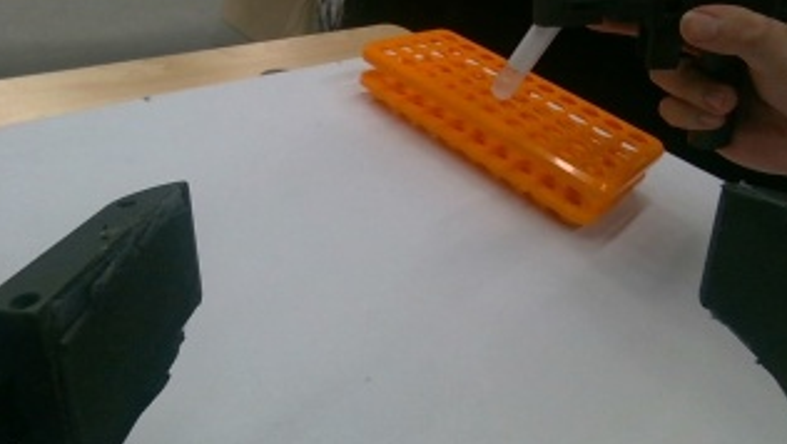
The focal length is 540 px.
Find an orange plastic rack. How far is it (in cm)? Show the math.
Pixel: (549, 143)
Edges: (367, 50), (629, 189)
Size in the image = √((629 − 367)² + (189 − 50)²) = 297 px
Actual size ≈ 24.1 cm
Depth = focal length × actual size / size in the image = 540 × 24.1 / 297 = 43.8 cm
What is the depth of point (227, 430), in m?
0.23
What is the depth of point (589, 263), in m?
0.37
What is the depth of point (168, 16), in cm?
221.4
